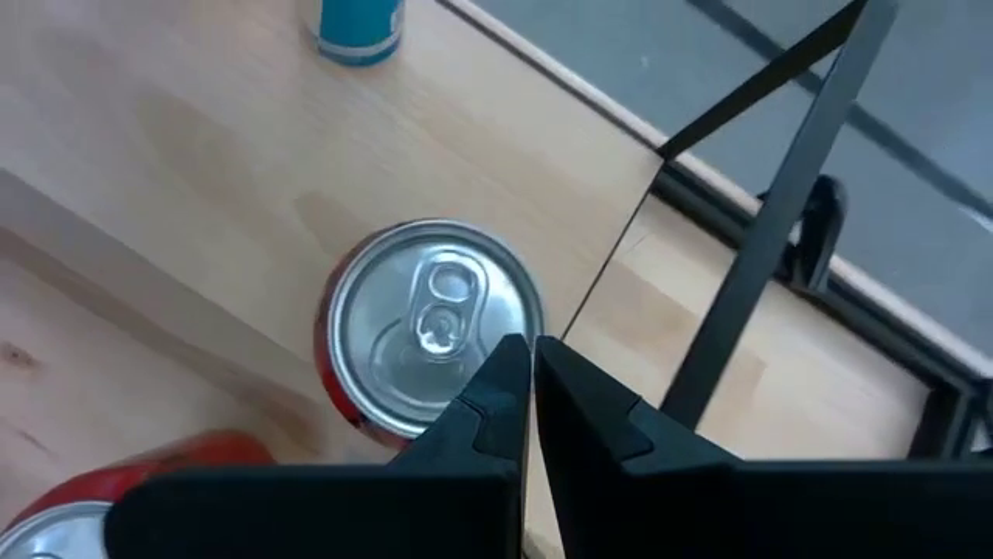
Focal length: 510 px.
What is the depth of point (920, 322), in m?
0.331
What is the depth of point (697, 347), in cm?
12.3
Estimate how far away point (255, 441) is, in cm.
26.1
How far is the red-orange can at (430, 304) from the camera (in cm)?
12.5
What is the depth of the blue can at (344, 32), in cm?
24.4
